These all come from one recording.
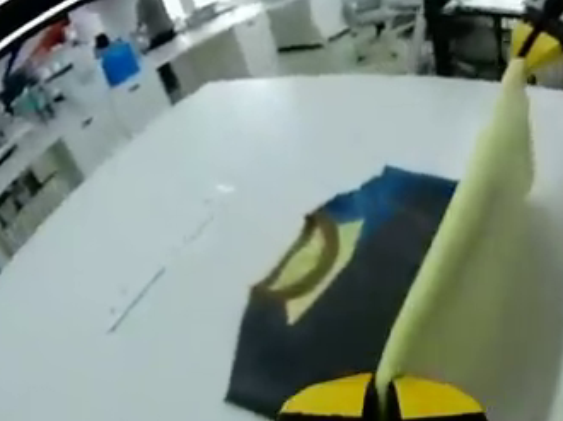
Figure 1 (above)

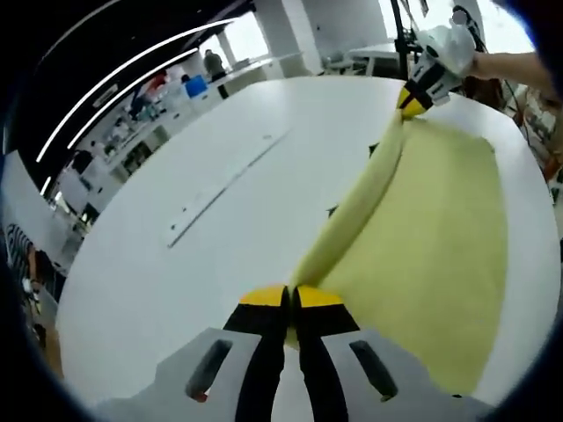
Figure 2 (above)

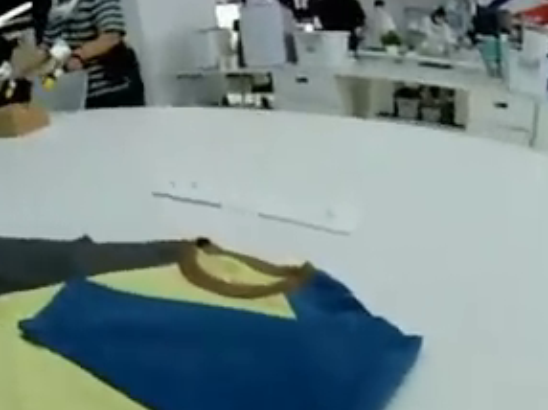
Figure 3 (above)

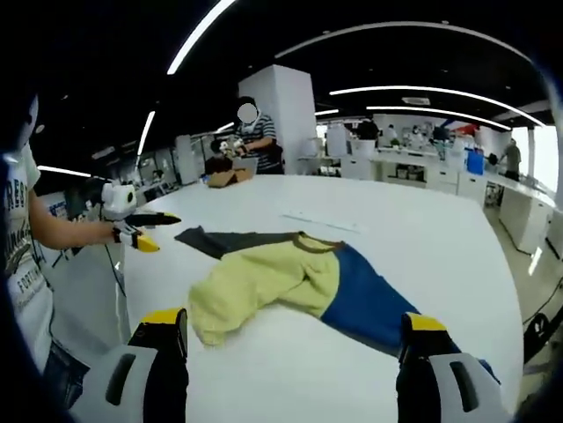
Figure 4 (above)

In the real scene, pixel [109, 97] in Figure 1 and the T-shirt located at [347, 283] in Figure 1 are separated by 228 cm, point to point.
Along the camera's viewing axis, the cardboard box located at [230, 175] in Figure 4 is 133 cm out.
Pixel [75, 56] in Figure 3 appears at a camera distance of 141 cm.
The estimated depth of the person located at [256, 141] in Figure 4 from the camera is 165 cm.
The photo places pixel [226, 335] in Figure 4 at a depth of 23 cm.
